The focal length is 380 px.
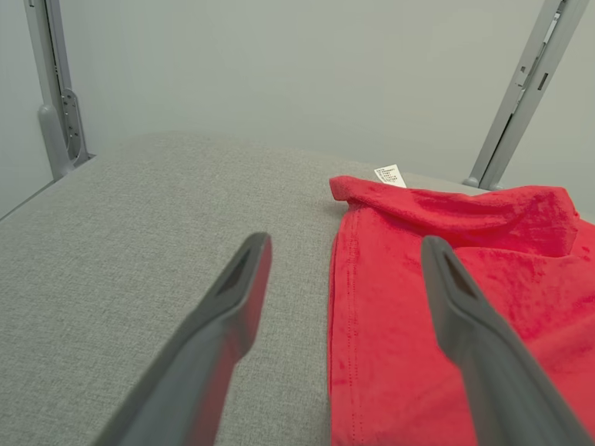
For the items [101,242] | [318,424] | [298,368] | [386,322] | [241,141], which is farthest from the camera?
[241,141]

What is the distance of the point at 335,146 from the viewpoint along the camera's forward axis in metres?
0.884

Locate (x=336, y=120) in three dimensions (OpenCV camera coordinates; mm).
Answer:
(90, -236, 853)

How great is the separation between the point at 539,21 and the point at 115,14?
0.860 metres

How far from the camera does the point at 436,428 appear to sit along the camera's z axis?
0.209 metres

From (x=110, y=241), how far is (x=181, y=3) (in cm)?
64.7

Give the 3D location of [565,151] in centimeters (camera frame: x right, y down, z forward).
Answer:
(61.0, -16.6, 79.5)

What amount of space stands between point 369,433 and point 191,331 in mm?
171

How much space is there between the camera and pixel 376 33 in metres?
0.744

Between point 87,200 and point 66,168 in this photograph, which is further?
point 66,168

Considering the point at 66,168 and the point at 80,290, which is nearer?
the point at 80,290

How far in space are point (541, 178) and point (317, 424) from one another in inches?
33.96

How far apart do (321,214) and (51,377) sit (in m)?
0.255

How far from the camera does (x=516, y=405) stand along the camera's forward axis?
58 mm

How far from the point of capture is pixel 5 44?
2.216 ft

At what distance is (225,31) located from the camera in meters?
0.791

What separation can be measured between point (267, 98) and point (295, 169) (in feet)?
1.447

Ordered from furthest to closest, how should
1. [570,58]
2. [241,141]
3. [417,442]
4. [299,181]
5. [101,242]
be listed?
[570,58] > [241,141] > [299,181] > [101,242] > [417,442]

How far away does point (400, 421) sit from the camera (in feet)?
0.683

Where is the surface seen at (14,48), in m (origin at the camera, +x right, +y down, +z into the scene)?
(-0.502, -0.310, 0.694)

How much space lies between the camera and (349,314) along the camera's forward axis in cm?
28.4

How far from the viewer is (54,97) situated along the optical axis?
2.681 feet

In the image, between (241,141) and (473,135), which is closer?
(241,141)
